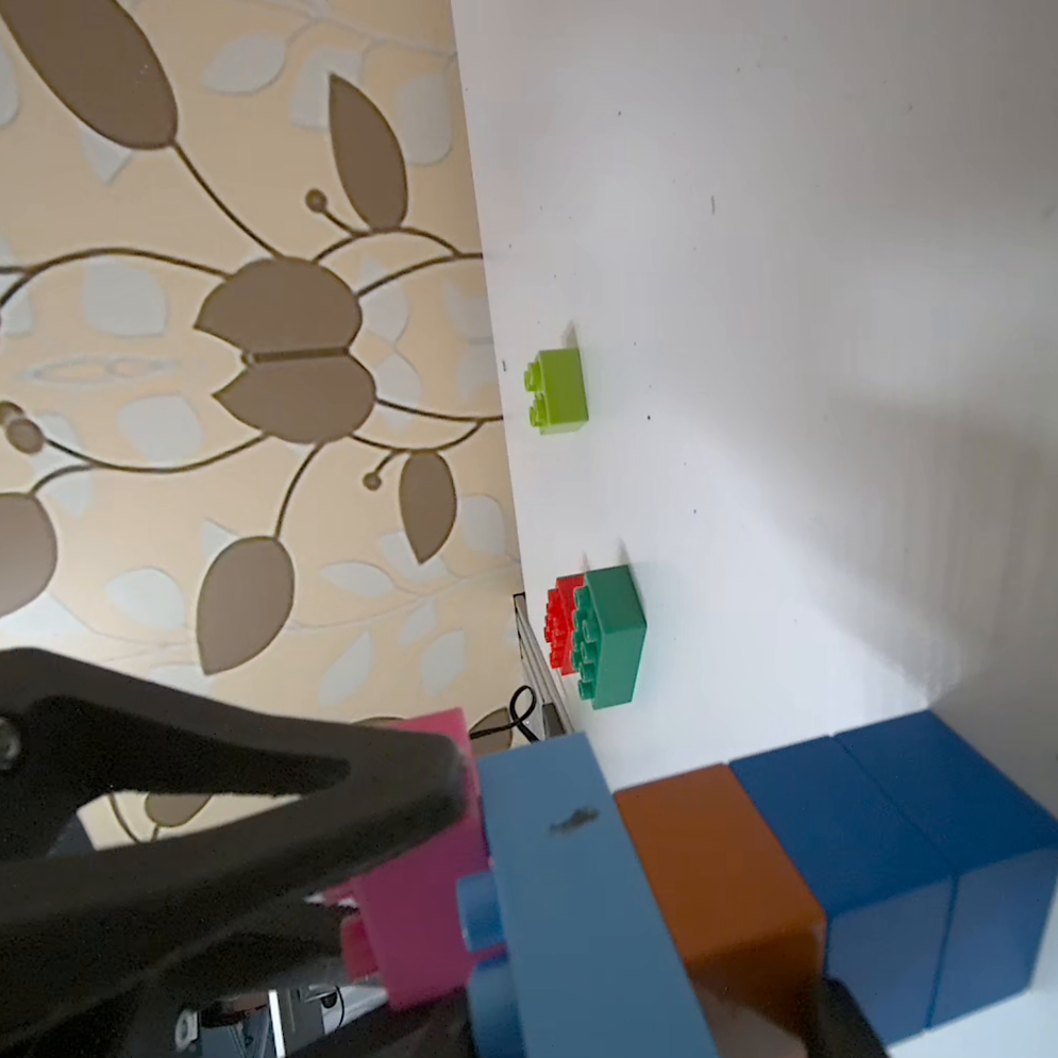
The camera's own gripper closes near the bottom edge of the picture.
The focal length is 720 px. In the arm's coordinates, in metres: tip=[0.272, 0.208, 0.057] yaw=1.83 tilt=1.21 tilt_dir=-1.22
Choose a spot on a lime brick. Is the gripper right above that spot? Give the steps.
Lime brick: pixel (559, 391)
Spot straight below the gripper: (985, 904)
Error right in the image ≈ -0.266 m
Error up in the image ≈ 0.011 m
Image right, in the arm's axes = (cos(yaw), sin(yaw)) = (cos(1.83), sin(1.83)) = (-0.256, 0.967)
Image up, in the arm's axes = (-sin(yaw), cos(yaw)) = (-0.967, -0.256)
Move = error right · image right + error up · image up = -0.266 · (-0.256, 0.967) + 0.011 · (-0.967, -0.256) = (0.057, -0.260) m
New position = tip + move = (0.272, 0.208) + (0.057, -0.260) = (0.329, -0.052) m
Distance to move = √(0.057² + (-0.260)²) = 0.266 m
Lined up (within 0.02 m)? 0.266 ≥ 0.02, so no
